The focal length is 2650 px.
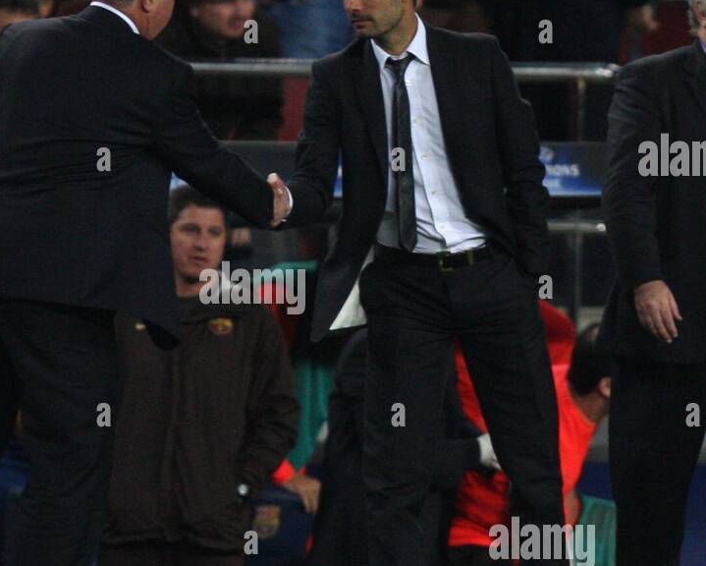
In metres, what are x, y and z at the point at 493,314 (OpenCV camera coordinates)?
(0.41, 0.09, 7.68)

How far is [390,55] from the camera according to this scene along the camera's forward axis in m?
7.80

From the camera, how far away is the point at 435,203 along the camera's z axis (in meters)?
7.71

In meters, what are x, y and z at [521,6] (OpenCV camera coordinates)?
(0.77, -1.26, 12.10)

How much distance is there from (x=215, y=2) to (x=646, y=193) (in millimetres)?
3052

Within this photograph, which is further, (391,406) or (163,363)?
(163,363)

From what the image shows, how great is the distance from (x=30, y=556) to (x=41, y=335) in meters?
0.60

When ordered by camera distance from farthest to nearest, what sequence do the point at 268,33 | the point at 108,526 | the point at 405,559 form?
the point at 268,33, the point at 108,526, the point at 405,559

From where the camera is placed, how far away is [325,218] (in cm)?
1044

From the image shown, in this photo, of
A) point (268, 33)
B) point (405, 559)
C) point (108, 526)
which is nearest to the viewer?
point (405, 559)

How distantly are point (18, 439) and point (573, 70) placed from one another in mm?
2739

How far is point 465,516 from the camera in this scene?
30.9 ft

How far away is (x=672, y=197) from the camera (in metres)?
8.06

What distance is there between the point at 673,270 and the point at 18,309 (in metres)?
2.09

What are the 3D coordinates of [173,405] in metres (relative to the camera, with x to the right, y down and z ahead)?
(-0.63, 0.43, 9.22)

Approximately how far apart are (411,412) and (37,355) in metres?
1.12

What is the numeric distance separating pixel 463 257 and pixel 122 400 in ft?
6.48

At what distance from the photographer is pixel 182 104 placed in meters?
7.36

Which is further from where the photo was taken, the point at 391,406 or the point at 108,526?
the point at 108,526

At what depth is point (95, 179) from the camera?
23.8 feet

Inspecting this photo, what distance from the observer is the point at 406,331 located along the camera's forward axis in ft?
25.1

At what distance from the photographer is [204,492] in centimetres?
908

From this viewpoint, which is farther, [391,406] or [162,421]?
[162,421]
